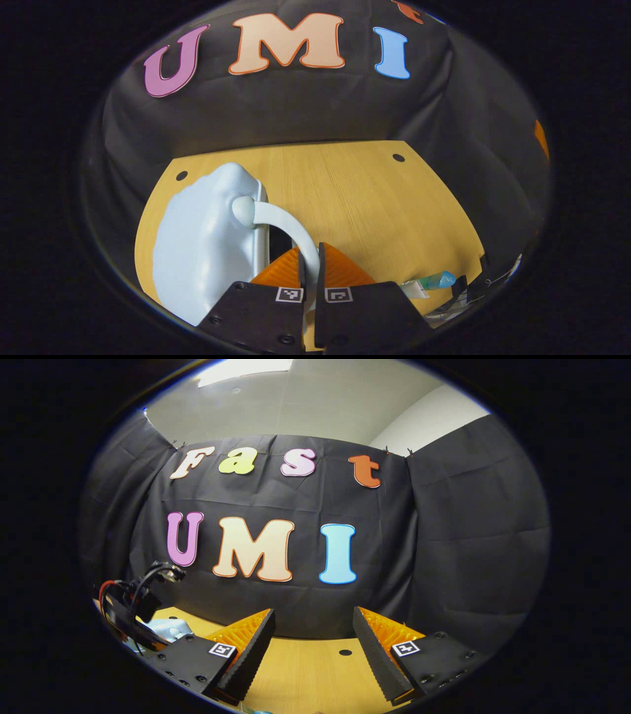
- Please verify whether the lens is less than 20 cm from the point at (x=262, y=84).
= no
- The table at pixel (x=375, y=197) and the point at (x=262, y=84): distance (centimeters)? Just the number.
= 49.2
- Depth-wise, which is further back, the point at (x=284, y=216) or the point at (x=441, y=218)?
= point at (x=441, y=218)
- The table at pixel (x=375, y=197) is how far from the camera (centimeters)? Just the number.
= 41.2
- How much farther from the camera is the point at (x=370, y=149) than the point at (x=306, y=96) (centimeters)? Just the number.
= 16.0
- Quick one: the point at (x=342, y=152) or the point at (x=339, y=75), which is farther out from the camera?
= point at (x=342, y=152)
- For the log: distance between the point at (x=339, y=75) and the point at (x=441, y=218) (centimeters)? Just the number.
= 58.9
